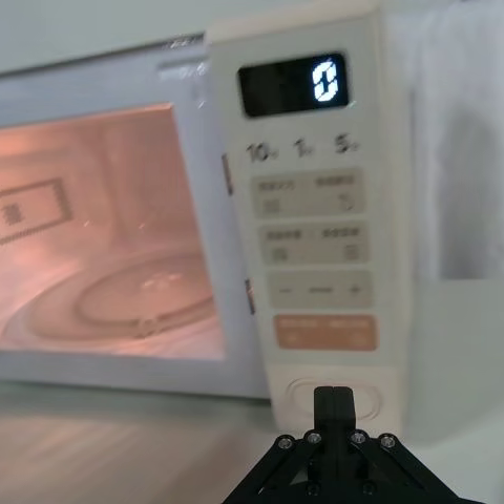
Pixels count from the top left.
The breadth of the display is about 23 mm.
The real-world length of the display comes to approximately 50 mm.
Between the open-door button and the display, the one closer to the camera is the display.
